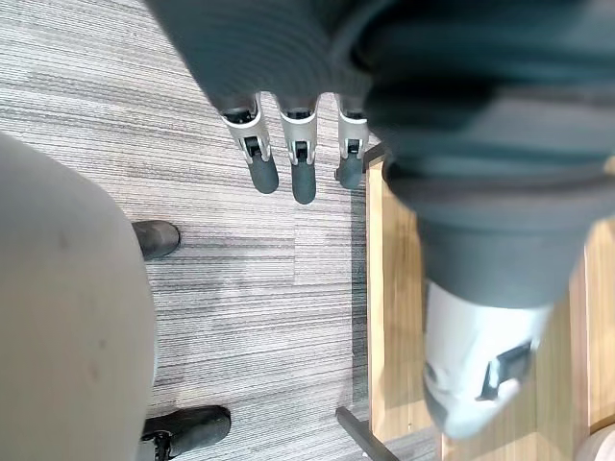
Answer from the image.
measured depth of the spot at pixel (x=94, y=230): 0.16m
depth reading for the spot at pixel (x=141, y=83): 0.50m
the spot at pixel (x=544, y=351) ↔ the spot at pixel (x=94, y=230) distance: 0.42m
